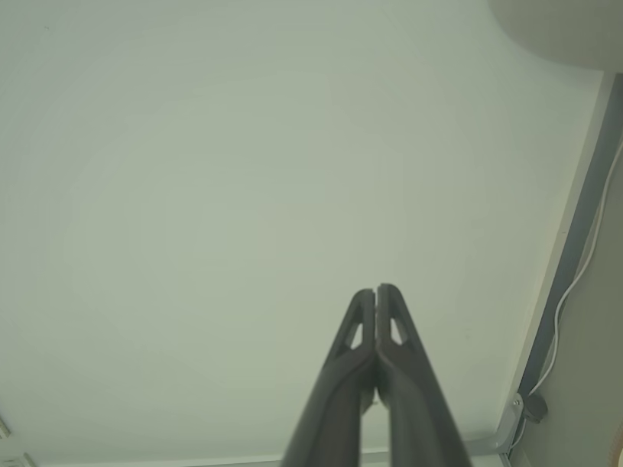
- Which is nearer to us in this shot, the surface at (190, 89) or the surface at (215, 245)?
- The surface at (190, 89)
- How much deeper does the surface at (221, 460) sit in the image than the surface at (441, 364), in centimetres?
- 13.4 centimetres
- Report the depth value at the surface at (92, 451). (Unit: centimetres)
- 97.7 centimetres
- Judging from the image, how far is the surface at (441, 364) from the surface at (190, 89), in centimetres?
- 76.7 centimetres
- How far away does the surface at (6, 124) sit from the point where this was shot, in centimetres?
- 63.9 centimetres
- What's the z-distance of the surface at (51, 115) from the camera, in centimetres?
- 63.4 centimetres
